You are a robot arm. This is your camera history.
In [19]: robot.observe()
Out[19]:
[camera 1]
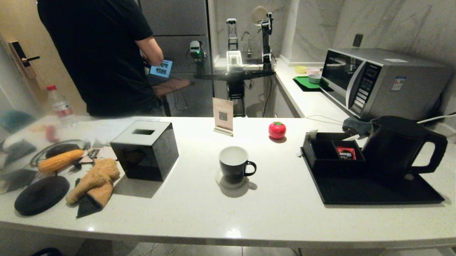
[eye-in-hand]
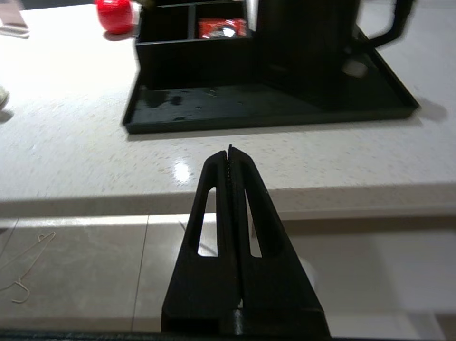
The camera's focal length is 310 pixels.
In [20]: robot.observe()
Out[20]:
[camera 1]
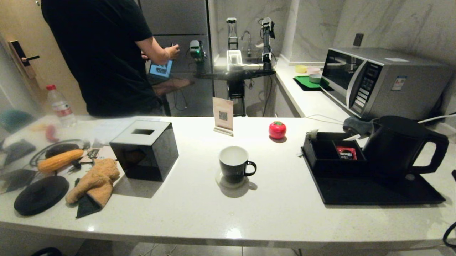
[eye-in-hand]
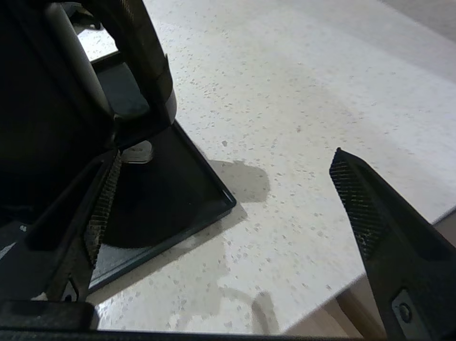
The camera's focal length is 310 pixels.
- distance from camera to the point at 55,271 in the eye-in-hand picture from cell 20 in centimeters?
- 6.6 centimeters
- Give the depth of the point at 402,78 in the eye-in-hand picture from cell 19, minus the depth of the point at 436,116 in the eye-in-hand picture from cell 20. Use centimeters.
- 11.1 centimeters
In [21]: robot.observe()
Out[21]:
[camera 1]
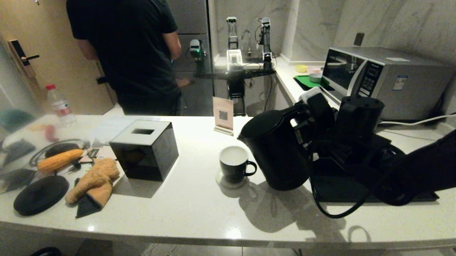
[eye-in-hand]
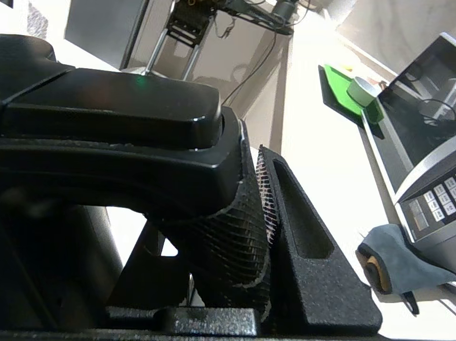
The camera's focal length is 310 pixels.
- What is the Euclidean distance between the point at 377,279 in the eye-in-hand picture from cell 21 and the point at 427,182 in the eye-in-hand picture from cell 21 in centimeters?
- 22.1 centimeters
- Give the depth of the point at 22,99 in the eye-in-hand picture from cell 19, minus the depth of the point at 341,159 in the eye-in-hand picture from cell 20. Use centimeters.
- 29.7 centimeters
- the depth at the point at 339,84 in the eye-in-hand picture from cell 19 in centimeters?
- 42.1 centimeters
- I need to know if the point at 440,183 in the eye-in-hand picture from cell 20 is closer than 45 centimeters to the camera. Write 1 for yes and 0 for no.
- 1
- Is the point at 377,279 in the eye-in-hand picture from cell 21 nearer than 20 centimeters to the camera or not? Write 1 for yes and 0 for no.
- 0
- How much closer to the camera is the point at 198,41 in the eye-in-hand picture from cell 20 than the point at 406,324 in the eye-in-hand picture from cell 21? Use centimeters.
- 7.2 centimeters
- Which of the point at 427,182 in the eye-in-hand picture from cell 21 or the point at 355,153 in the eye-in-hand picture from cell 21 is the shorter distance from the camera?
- the point at 427,182 in the eye-in-hand picture from cell 21
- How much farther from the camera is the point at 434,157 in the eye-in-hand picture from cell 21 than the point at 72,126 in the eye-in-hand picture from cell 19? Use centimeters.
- 18.7 centimeters
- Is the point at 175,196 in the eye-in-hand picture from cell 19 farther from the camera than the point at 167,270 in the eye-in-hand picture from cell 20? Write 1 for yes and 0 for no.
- 1
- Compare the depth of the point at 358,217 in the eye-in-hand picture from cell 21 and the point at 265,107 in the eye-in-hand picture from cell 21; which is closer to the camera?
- the point at 358,217 in the eye-in-hand picture from cell 21
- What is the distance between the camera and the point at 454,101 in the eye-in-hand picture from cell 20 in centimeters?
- 33.9 centimeters
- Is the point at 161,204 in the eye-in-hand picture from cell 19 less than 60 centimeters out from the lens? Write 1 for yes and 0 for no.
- 1
